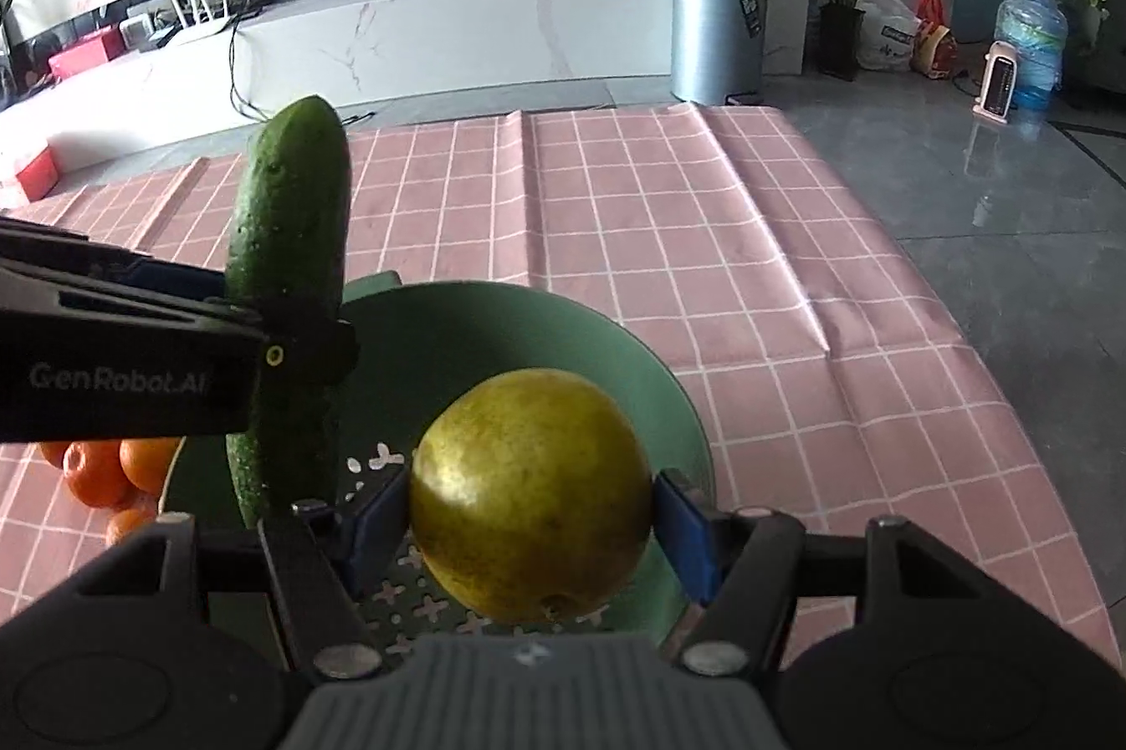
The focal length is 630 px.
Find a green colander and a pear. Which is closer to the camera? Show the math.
Green colander: at (544, 319), depth ≈ 26.2 cm
Pear: at (529, 491), depth ≈ 11.4 cm
Comparison: 11.4 < 26.2
Closer: pear
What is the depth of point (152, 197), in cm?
54.8
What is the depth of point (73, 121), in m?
1.573
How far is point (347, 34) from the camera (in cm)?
154.6
